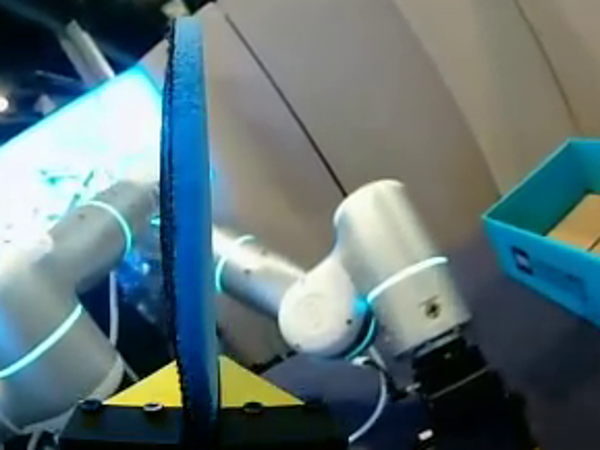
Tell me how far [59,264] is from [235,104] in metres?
1.678

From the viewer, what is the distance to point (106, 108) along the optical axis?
172.7cm

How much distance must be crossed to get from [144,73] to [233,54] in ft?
1.379

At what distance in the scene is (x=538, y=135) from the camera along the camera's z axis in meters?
2.053

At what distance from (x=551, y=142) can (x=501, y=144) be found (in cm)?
43.2

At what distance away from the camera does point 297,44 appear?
1.840m

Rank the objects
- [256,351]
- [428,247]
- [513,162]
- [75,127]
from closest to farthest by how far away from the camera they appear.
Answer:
[428,247] → [75,127] → [513,162] → [256,351]

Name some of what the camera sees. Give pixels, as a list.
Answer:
- insole [185, 291]

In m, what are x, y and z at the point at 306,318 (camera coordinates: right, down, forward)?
(0.009, 0.102, 0.476)

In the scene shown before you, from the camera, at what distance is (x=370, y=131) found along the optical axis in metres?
1.941

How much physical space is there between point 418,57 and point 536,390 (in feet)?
5.251

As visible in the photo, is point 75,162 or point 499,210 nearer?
point 499,210

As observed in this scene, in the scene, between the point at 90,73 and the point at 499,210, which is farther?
the point at 90,73

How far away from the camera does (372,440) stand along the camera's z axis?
661 mm

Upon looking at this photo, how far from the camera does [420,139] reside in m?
1.929

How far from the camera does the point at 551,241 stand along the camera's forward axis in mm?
604

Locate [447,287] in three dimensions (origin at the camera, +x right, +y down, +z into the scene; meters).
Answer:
(0.156, 0.065, 0.438)

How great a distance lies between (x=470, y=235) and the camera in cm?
107.3
